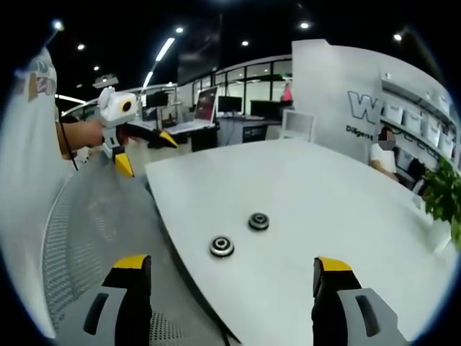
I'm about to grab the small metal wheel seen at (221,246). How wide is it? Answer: 4.0 centimeters.
